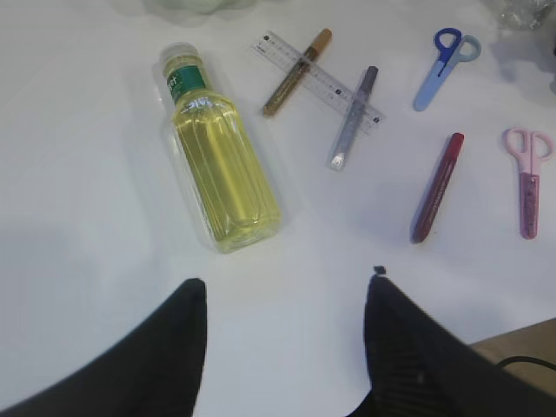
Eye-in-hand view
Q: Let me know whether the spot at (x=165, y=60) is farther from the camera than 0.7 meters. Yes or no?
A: no
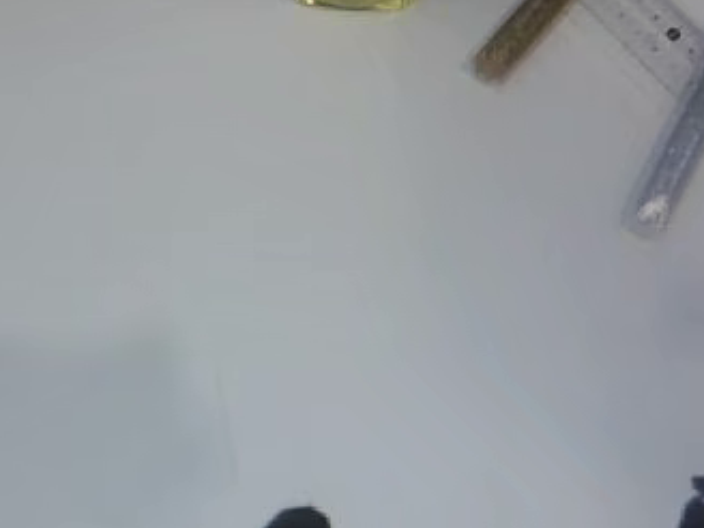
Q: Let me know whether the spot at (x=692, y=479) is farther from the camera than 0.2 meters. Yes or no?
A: yes
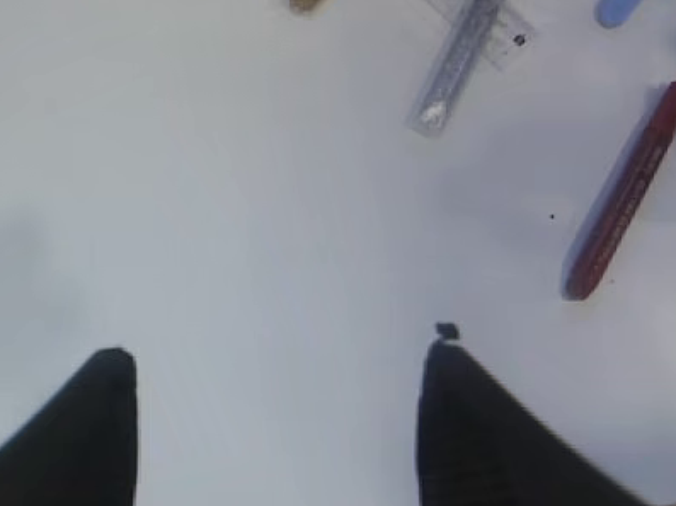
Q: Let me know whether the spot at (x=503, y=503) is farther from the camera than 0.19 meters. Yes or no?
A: no
